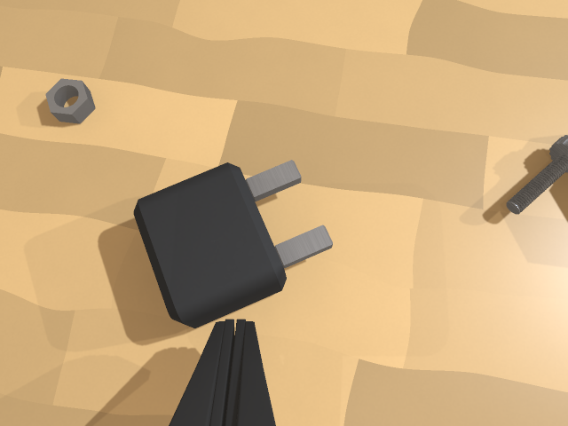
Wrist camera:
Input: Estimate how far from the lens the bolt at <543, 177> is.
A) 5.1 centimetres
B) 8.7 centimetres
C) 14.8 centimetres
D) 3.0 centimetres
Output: C)
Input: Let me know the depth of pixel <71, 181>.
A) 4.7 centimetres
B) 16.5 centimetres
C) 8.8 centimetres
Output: B)
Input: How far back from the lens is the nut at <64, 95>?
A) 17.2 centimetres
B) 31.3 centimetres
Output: A)
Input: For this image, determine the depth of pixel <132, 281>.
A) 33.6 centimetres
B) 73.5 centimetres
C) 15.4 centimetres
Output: C)
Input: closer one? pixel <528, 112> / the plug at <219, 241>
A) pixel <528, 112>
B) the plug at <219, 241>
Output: B)
